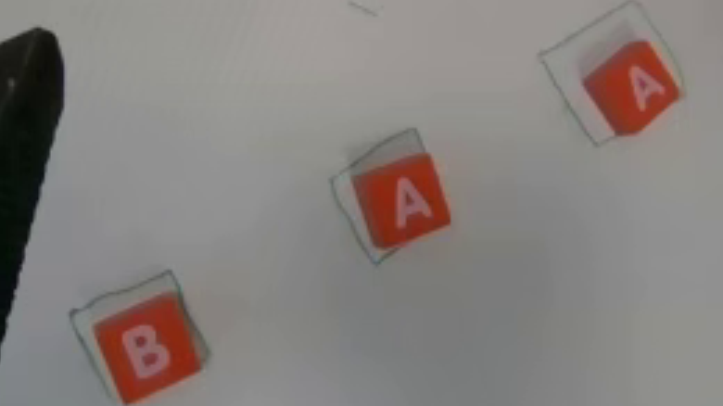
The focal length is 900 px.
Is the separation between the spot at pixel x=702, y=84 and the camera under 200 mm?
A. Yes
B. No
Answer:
B
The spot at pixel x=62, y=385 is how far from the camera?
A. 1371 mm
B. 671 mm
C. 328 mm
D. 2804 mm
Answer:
C
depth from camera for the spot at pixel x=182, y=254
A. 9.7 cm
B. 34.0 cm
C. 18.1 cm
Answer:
B
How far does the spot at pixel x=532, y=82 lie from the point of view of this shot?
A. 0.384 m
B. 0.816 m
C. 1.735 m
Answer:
A
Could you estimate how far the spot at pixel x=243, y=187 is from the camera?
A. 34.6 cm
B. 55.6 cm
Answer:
A
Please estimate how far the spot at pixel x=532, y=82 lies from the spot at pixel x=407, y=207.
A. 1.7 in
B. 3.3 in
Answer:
B
